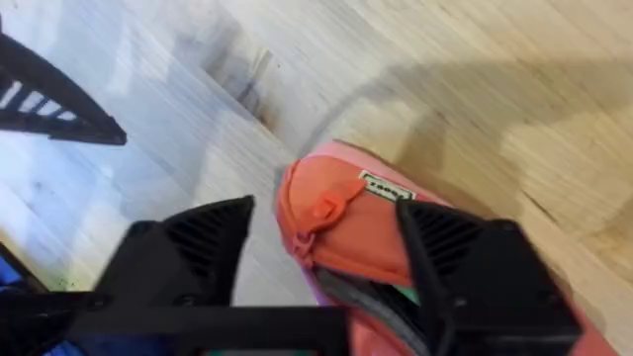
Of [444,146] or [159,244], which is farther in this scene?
[444,146]

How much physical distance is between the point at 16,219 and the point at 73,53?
7.23 inches

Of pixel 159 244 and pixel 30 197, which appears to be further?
pixel 30 197

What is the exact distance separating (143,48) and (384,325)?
0.275 meters

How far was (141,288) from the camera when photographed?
0.135 meters

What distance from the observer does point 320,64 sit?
10.32 inches

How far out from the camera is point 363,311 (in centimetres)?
20.4

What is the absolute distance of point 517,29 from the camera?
0.228 meters

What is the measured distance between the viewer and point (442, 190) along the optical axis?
25.8cm

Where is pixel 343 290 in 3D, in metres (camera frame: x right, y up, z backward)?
(0.013, -0.065, -0.199)

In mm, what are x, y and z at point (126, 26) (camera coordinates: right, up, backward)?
(-158, 119, -294)

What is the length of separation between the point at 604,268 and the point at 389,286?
0.522ft

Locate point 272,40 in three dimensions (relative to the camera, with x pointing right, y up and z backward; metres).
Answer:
(-0.036, 0.098, -0.267)

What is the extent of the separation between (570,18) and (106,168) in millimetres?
372

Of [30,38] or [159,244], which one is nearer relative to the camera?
[159,244]

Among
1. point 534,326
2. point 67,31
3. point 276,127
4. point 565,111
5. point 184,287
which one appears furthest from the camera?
point 67,31

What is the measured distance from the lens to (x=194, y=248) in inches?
6.45

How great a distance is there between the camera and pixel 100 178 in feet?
1.080

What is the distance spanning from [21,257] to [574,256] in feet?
1.632

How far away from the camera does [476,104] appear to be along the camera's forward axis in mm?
242

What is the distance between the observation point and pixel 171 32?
0.285 metres

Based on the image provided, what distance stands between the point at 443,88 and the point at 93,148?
30.0cm

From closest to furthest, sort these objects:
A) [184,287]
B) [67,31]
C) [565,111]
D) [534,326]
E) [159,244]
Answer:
[534,326] < [184,287] < [159,244] < [565,111] < [67,31]
